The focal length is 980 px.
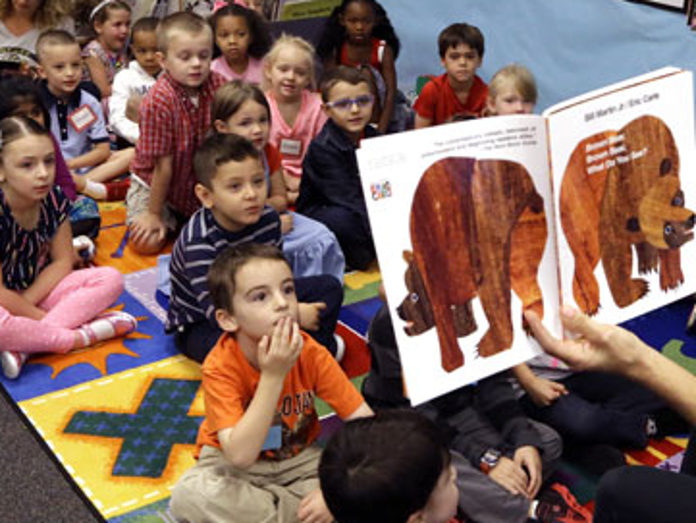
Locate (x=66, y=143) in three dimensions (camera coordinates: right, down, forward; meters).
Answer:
(-1.21, -0.51, 4.38)

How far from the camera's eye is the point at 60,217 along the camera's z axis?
3.21 m

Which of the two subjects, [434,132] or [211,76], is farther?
[211,76]

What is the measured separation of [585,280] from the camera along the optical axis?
5.07ft

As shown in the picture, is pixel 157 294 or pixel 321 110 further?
pixel 321 110

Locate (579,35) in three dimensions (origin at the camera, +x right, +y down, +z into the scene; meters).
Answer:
(1.10, -1.07, 4.60)

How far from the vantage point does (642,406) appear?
262 centimetres

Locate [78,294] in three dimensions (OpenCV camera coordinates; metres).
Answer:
(-0.83, 0.10, 3.12)

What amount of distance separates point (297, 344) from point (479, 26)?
355 cm

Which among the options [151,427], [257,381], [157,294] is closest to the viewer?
[257,381]

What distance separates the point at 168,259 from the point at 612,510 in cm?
225

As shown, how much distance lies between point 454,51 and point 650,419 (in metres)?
2.32

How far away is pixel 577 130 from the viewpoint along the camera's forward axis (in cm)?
149

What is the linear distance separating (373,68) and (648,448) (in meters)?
3.12

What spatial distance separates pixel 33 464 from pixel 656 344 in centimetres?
192

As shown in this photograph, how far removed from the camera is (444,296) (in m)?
1.42

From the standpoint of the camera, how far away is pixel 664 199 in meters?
1.61

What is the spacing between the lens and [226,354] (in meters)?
2.16

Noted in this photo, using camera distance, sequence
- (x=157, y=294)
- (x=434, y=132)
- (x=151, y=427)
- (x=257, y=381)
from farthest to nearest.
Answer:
(x=157, y=294) → (x=151, y=427) → (x=257, y=381) → (x=434, y=132)

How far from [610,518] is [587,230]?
47cm

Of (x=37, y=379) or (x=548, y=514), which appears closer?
(x=548, y=514)

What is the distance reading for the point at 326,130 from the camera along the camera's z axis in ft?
12.1

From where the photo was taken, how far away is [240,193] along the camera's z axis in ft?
9.48
